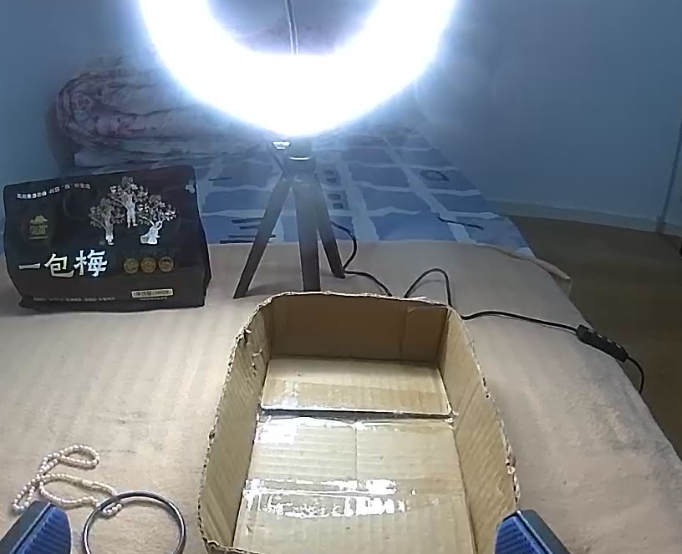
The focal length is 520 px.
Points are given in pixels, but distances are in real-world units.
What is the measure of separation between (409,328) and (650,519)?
0.263 metres

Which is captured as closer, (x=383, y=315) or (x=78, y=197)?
(x=383, y=315)

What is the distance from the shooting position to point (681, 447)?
0.825 meters

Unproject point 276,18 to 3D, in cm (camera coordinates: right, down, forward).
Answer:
(-5.2, -24.3, 43.5)

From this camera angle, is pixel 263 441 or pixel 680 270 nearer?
pixel 263 441

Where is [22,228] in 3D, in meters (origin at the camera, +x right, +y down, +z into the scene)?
(-0.355, -0.067, 0.503)

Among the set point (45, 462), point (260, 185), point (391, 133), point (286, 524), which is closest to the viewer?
point (286, 524)

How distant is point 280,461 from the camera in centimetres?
34.7

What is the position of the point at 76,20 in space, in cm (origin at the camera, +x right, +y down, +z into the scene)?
(-71.1, -76.6, 119.9)

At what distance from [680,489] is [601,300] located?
1118 millimetres

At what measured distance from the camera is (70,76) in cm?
119.6

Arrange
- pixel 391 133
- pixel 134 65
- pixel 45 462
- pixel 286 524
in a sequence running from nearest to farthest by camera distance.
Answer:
pixel 286 524 → pixel 45 462 → pixel 134 65 → pixel 391 133

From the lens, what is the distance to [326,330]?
0.455 m

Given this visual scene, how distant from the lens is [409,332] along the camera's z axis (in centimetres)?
45.3

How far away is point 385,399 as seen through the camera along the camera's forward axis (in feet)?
1.341

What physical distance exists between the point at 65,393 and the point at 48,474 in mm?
103

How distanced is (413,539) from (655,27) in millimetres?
2097

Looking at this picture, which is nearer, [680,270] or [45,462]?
[45,462]

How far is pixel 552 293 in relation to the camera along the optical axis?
0.625m

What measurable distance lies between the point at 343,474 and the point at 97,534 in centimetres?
17.6

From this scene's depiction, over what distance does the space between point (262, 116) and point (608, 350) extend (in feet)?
1.434

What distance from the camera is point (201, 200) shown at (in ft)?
3.016

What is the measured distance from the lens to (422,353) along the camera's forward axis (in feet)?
1.510
